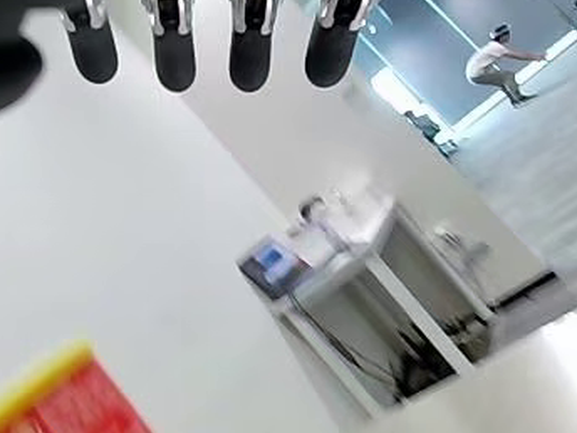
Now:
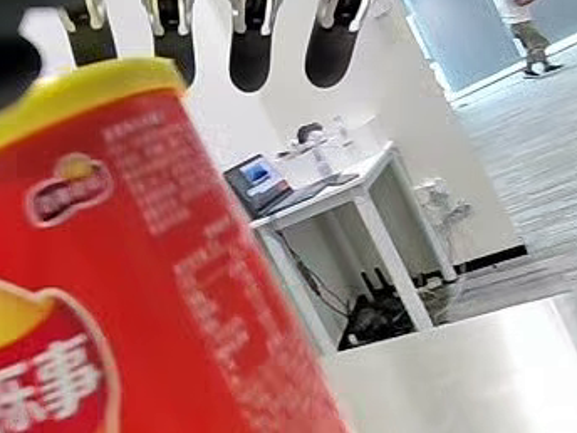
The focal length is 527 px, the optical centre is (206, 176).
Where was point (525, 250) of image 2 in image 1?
[555, 275]
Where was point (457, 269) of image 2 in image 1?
[492, 308]
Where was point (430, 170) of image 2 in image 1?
[437, 218]
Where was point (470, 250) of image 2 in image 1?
[500, 287]
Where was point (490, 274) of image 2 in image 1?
[527, 307]
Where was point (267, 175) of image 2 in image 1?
[282, 257]
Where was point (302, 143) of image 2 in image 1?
[307, 218]
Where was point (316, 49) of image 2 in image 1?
on the gripper
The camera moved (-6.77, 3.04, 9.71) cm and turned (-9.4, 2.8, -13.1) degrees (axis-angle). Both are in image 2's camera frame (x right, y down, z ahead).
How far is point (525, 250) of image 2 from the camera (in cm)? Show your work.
In image 1: (555, 275)
Lens distortion: small
With the camera's turn undone = (555, 275) rotated by (9.4, -2.8, 13.1) degrees = (490, 256)
Parallax in x = 490 - 525 = -35 px
Pixels from centre = 490 - 206 = 284 px
Depth = (focal length · move right - pixels from centre · move ahead) / parallax = (527 · (-6.77) - 284 · 9.71) / (-35) = (-3567.79 - 2757.64) / (-35) = -6325.43 / (-35) = 180.7 cm
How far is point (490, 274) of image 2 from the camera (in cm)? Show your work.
In image 1: (527, 307)
Lens distortion: small
With the camera's turn undone = (527, 307) rotated by (9.4, -2.8, 13.1) degrees = (456, 278)
Parallax in x = 456 - 490 = -34 px
Pixels from centre = 456 - 206 = 250 px
Depth = (focal length · move right - pixels from centre · move ahead) / parallax = (527 · (-6.77) - 250 · 9.71) / (-34) = (-3567.79 - 2427.5) / (-34) = -5995.29 / (-34) = 176.3 cm
